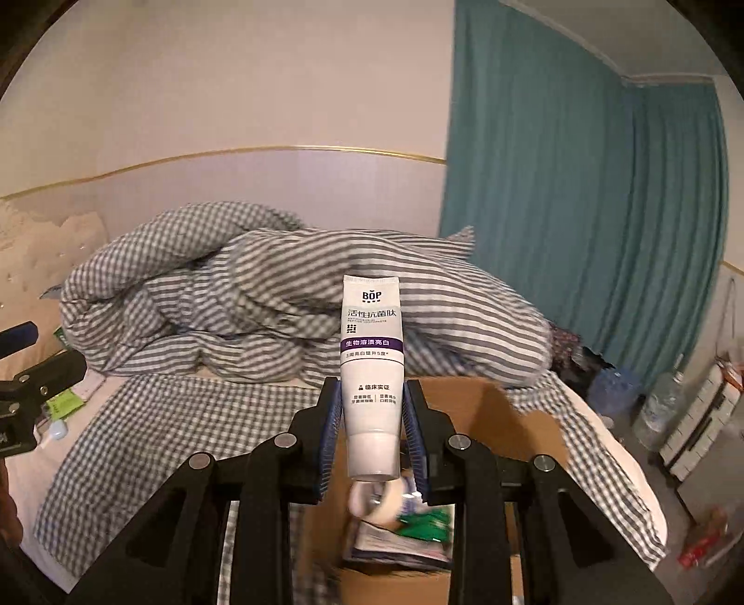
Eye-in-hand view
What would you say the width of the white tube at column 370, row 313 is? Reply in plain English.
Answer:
To fit around the white tube at column 370, row 313, the fingers should spread 2.8cm.
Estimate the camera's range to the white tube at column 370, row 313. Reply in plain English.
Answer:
The distance from the camera to the white tube at column 370, row 313 is 14.8cm.
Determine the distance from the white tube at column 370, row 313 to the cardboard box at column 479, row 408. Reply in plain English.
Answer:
Going straight from the white tube at column 370, row 313 to the cardboard box at column 479, row 408 covers 36.1cm.
